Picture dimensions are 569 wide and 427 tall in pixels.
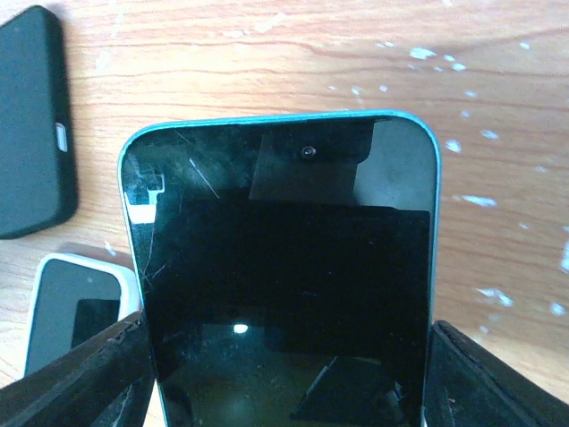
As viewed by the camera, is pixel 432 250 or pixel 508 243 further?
pixel 508 243

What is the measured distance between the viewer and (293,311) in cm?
8.6

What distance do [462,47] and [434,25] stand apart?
1.6 centimetres

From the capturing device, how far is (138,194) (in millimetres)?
84

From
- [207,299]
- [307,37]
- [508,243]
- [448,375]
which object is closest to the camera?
[448,375]

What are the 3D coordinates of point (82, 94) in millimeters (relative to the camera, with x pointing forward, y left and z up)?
(226, 132, 78)

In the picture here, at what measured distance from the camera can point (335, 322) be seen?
86 millimetres

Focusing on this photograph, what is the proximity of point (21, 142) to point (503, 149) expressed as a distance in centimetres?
27.4

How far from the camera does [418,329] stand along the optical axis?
0.276 ft

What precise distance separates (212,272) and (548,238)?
12.4 centimetres

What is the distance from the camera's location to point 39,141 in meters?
0.219

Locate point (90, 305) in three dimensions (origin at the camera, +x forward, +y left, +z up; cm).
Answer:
(19.4, 10.8, -5.1)

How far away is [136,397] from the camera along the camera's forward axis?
0.221ft

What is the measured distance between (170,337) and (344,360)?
43 millimetres

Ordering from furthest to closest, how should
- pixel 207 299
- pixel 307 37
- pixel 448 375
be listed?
pixel 307 37 > pixel 207 299 > pixel 448 375

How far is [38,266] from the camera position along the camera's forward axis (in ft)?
0.697

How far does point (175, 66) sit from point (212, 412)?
17.9 cm

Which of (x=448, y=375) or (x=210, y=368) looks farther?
(x=210, y=368)

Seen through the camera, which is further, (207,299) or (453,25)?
(453,25)

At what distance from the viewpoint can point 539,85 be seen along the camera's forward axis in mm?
134

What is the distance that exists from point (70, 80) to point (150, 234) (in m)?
0.207

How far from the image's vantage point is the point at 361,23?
0.162 metres

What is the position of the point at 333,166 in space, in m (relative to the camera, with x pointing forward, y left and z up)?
(0.078, -0.011, 0.010)
